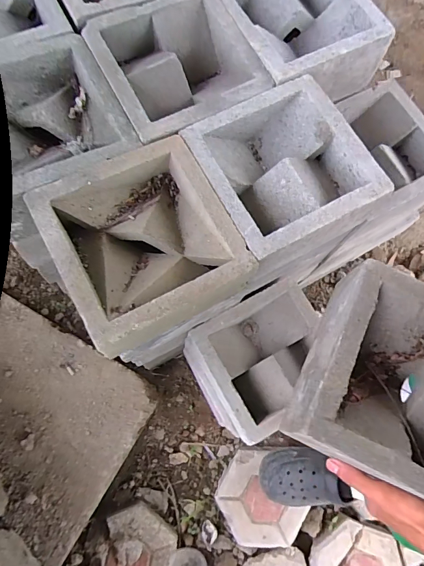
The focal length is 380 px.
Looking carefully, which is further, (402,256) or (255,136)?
(402,256)

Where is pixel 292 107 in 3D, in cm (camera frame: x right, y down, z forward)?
(10.7, -23.4, 50.9)

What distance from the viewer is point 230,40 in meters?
0.508

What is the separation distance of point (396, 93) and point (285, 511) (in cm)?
87.0

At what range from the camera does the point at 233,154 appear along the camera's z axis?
1.671ft

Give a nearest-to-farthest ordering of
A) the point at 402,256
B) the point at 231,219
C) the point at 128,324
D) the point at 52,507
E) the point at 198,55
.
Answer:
the point at 128,324 → the point at 231,219 → the point at 198,55 → the point at 52,507 → the point at 402,256

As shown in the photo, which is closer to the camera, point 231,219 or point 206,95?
point 231,219

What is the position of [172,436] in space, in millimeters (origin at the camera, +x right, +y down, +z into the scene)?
(-94, 366, 912)

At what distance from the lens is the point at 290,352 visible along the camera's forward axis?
633mm

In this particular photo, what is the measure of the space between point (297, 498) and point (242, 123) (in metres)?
0.731

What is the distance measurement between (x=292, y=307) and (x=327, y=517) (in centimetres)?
57.3

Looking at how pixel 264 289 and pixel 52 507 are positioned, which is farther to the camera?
pixel 52 507

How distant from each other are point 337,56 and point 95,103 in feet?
1.078

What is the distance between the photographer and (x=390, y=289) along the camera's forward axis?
15.93 inches

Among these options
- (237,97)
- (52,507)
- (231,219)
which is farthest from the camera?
(52,507)

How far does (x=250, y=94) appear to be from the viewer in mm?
494

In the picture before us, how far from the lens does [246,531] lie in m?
0.835

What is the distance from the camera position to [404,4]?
1315 millimetres

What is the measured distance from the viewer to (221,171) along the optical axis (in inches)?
18.28

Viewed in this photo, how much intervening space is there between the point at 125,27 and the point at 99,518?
93.2cm

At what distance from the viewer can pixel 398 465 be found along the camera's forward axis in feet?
1.134

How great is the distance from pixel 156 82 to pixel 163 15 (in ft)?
0.330

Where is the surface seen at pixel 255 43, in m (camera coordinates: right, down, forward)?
(0.058, -0.318, 0.508)
